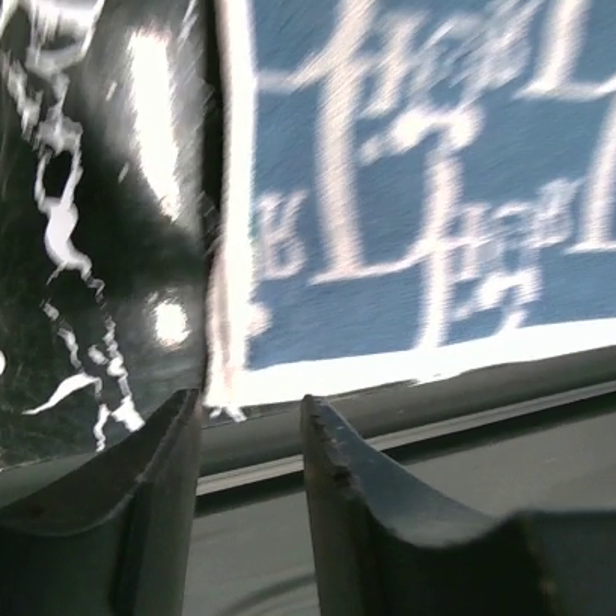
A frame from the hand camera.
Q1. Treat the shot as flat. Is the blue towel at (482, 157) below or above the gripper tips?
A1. Above.

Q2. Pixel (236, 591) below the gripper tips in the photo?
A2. Yes.

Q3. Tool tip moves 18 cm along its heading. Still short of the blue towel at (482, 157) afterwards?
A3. No.

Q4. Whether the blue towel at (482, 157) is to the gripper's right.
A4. Yes.

